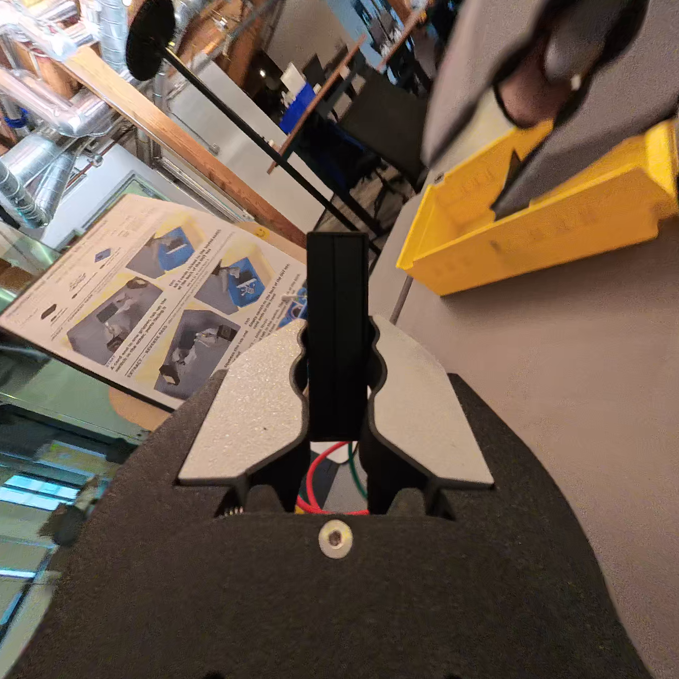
Is the point at column 1, row 211 out past 2 m from the camera? Yes or no?
Yes.

Is the point at column 512, row 288 out past 0.2 m from the camera? Yes or no?
Yes.

Is the point at column 248, row 167 out past 3 m from the camera? Yes or no?
Yes.

Is the point at column 585, row 481 out past 0.096 m from the camera? Yes or no?
Yes.

Is the point at column 352, row 148 out past 6 m from the camera? Yes or no?
No.

